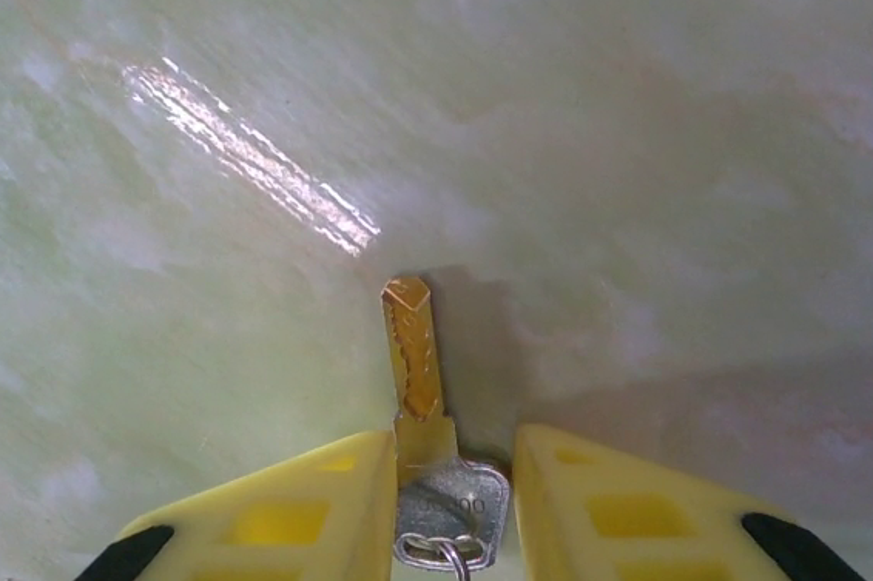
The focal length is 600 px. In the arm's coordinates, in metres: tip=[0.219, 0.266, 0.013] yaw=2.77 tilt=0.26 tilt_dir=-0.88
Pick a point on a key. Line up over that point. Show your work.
Key: at (455, 498)
Where the gripper would land: (455, 456)
Gap right in the image ≈ 0.000 m
Gap up in the image ≈ -0.009 m
Image right, in the arm's axes = (cos(yaw), sin(yaw)) = (cos(2.77), sin(2.77)) = (-0.932, 0.363)
Image up, in the arm's axes = (-sin(yaw), cos(yaw)) = (-0.363, -0.932)
Move = gap right × image right + gap up × image up = 0.000 × (-0.932, 0.363) + (-0.009) × (-0.363, -0.932) = (0.003, 0.008) m
New position = tip + move = (0.219, 0.266) + (0.003, 0.008) = (0.222, 0.274) m
Length of the move = √(0.003² + 0.008²) = 0.009 m
Lined up to begin with (within 0.02 m)? 0.009 < 0.02, so yes
